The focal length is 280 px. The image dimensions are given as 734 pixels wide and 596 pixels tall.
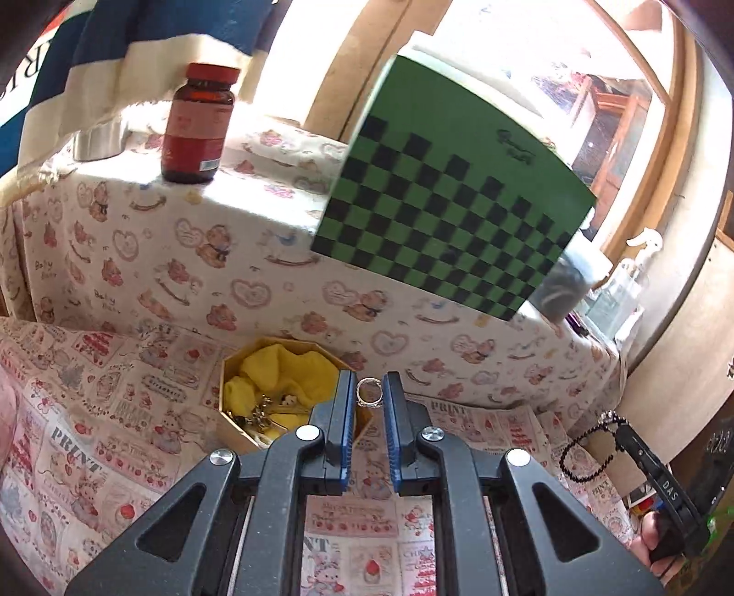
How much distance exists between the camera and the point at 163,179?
6.79 inches

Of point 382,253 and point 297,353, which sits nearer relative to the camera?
point 382,253

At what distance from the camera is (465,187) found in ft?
0.490

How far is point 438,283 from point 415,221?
51 mm

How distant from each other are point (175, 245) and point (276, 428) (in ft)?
0.539

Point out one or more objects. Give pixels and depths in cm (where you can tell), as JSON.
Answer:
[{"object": "silver ring", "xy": [369, 393]}, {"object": "octagonal jewelry box", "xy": [230, 367], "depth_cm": 20.7}]

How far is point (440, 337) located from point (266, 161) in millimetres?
250

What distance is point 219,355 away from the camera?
0.246m

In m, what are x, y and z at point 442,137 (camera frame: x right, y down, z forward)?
(0.042, -0.093, 0.131)

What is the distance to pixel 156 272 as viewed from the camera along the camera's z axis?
0.658 ft

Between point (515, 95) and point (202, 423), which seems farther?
point (202, 423)

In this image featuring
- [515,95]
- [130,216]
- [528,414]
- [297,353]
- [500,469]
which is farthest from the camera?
[528,414]

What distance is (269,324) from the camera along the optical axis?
24.3cm

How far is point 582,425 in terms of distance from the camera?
0.406 meters

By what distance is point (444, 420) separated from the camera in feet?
0.988

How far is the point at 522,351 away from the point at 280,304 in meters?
0.262

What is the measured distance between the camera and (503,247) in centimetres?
17.6

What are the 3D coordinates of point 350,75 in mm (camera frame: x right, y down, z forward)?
(-17, -265, 243)
